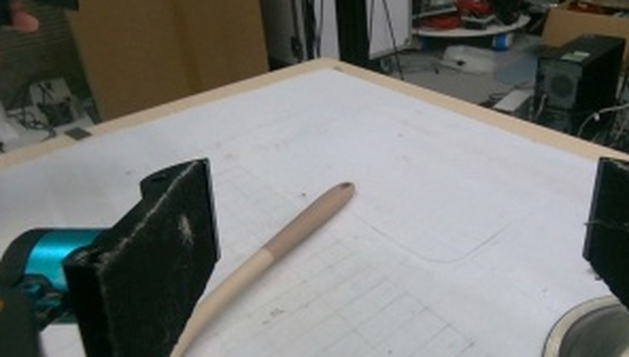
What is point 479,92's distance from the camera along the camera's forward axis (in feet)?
7.46

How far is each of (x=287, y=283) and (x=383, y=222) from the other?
0.10m

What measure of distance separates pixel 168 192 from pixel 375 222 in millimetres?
329

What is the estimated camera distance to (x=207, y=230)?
0.09 m

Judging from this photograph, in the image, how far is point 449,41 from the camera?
289.1 centimetres

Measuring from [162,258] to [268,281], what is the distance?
283 millimetres

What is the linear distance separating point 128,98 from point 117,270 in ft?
6.69

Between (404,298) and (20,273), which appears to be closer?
(20,273)

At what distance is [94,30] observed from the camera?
177.4cm

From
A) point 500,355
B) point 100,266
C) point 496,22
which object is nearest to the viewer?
point 100,266

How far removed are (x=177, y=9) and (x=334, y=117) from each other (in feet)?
5.03

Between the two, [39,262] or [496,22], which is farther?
[496,22]

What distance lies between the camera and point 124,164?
0.55 metres

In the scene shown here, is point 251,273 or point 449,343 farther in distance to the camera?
point 251,273

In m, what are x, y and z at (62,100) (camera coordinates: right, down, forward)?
(-1.230, -0.383, 2.355)

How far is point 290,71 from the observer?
2.559 ft

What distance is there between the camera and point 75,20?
1730 mm

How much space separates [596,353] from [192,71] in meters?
1.97

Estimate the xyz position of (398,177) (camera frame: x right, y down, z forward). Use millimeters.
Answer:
(84, -1, 456)

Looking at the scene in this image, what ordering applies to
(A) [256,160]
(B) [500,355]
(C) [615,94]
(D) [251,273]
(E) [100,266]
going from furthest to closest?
1. (C) [615,94]
2. (A) [256,160]
3. (D) [251,273]
4. (B) [500,355]
5. (E) [100,266]

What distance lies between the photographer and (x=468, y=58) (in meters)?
2.67

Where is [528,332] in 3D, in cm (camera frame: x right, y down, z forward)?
(13.4, 9.7, 28.1)

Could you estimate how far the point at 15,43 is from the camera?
2281 millimetres
